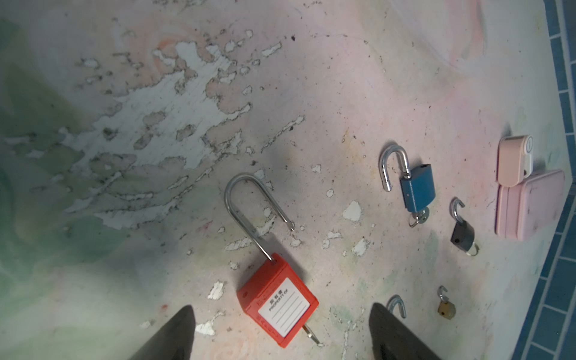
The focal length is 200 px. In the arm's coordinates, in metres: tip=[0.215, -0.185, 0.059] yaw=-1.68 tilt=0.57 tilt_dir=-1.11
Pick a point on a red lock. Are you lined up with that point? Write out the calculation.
Red lock: pixel (277, 307)
Where the gripper would land: (241, 262)
Offset right in the picture ≈ 0.017 m
Offset up in the picture ≈ -0.024 m
Picture right, in the arm's axes = (cos(yaw), sin(yaw)) = (cos(-1.68), sin(-1.68)) = (-0.109, -0.994)
Picture up, in the arm's axes = (-sin(yaw), cos(yaw)) = (0.994, -0.109)
Move = offset right × picture right + offset up × picture up = 0.017 × (-0.109, -0.994) + (-0.024) × (0.994, -0.109) = (-0.026, -0.014) m
Goal = tip + move = (0.215, -0.185) + (-0.026, -0.014) = (0.189, -0.199) m
Distance to move = √((-0.026)² + (-0.014)²) = 0.030 m
Lined up (within 0.02 m)? 0.030 ≥ 0.02, so no
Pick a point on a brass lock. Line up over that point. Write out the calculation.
Brass lock: pixel (446, 307)
Where the gripper would land: (241, 262)
Offset right in the picture ≈ 0.271 m
Offset up in the picture ≈ -0.115 m
Picture right, in the arm's axes = (cos(yaw), sin(yaw)) = (cos(-1.68), sin(-1.68)) = (-0.109, -0.994)
Picture up, in the arm's axes = (-sin(yaw), cos(yaw)) = (0.994, -0.109)
Move = offset right × picture right + offset up × picture up = 0.271 × (-0.109, -0.994) + (-0.115) × (0.994, -0.109) = (-0.144, -0.257) m
Goal = tip + move = (0.215, -0.185) + (-0.144, -0.257) = (0.071, -0.442) m
Distance to move = √((-0.144)² + (-0.257)²) = 0.295 m
Lined up to begin with (within 0.02 m)? 0.295 ≥ 0.02, so no
